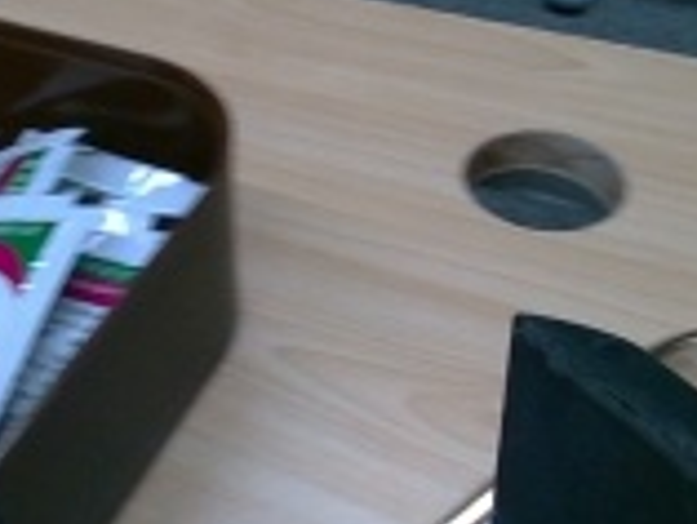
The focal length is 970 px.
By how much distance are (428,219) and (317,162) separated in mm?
45

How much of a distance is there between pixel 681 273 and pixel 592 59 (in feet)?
0.357

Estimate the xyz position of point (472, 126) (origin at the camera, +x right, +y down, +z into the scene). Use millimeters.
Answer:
(41, -46, 349)

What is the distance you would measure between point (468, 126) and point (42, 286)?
0.181m

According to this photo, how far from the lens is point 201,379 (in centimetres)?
25.8

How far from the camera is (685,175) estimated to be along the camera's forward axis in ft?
1.097

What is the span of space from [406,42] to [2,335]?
0.225 metres

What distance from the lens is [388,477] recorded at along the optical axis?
9.68 inches

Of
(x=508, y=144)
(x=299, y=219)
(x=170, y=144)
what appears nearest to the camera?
(x=170, y=144)

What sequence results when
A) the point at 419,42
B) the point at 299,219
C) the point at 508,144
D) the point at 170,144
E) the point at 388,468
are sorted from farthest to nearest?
the point at 419,42
the point at 508,144
the point at 299,219
the point at 170,144
the point at 388,468

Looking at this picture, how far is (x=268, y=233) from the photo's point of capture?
1.007 feet

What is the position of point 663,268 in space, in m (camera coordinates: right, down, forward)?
(0.089, 0.003, 0.303)

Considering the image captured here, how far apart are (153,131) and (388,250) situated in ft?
0.266

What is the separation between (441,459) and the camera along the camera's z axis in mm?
251

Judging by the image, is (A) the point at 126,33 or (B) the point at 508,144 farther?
(A) the point at 126,33

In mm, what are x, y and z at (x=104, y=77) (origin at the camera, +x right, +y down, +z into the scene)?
(-69, -52, 269)

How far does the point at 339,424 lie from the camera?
0.256m

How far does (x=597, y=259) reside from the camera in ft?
1.000

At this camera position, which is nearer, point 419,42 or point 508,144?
point 508,144

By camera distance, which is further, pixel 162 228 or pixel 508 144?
pixel 508 144

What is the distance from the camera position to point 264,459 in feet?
0.809

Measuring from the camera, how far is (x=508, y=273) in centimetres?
29.9
